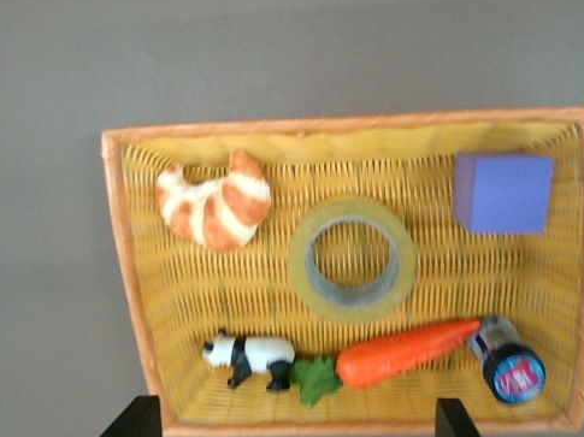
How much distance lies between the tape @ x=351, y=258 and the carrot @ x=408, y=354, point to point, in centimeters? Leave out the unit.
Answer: 10.6
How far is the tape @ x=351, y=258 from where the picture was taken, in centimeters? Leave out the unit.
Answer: 45.1
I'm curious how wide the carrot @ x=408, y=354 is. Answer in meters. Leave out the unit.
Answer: 0.036
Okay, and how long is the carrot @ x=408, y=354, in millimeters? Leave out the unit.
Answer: 137
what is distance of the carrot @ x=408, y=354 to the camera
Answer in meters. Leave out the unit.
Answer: 0.441
